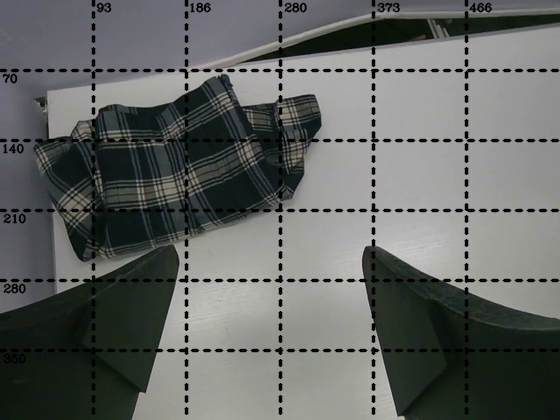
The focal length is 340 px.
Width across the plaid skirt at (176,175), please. approx. 18.0 cm
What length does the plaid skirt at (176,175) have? approx. 37.3 cm
